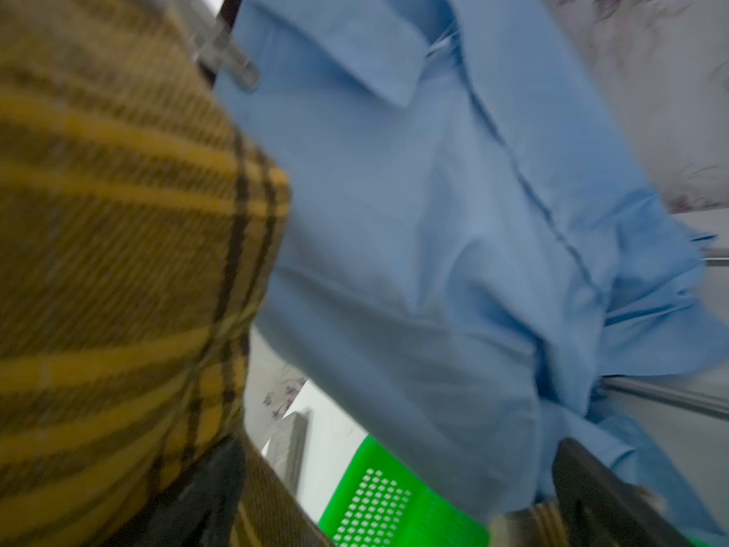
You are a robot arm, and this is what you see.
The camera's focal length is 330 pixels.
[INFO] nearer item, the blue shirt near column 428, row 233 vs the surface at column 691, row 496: The blue shirt near column 428, row 233.
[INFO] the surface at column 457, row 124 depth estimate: 24.0 cm.
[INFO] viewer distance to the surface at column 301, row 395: 71.7 cm.
